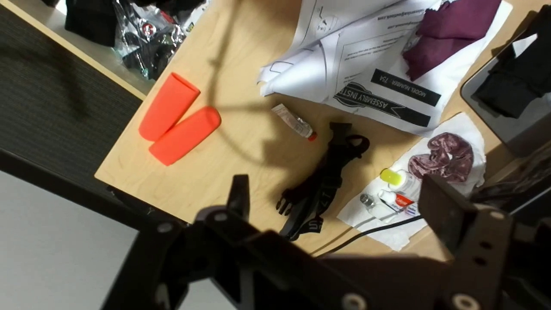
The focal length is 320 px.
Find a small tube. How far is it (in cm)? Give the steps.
Location: (295, 122)
Endpoints: (274, 106), (315, 138)
Apparent size = √((315 - 274)² + (138 - 106)²) = 52 px
Physical size ≈ 8.4 cm
Distance from the camera = focal length × physical size / apparent size = 320 × 8.4 / 52 = 51.7 cm
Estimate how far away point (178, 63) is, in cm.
42.6
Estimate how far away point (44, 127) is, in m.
1.258
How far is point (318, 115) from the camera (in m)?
0.486
